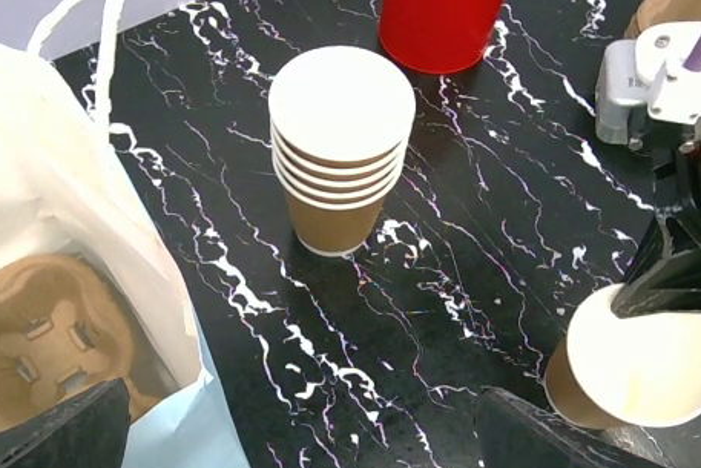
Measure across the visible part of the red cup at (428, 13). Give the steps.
Physical size ≈ 9.9 cm
Edge pixels: (382, 13), (497, 13)
Size in the image = 497 - 382 = 115 px
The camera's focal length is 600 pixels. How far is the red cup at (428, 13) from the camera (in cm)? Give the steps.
Distance = focal length * physical size / size in the image = 600 * 9.9 / 115 = 51.7 cm
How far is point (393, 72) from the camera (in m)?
0.368
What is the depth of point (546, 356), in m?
0.447
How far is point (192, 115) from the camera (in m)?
0.531
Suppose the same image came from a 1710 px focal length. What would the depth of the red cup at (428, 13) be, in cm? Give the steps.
Distance = focal length * physical size / size in the image = 1710 * 9.9 / 115 = 147.2 cm
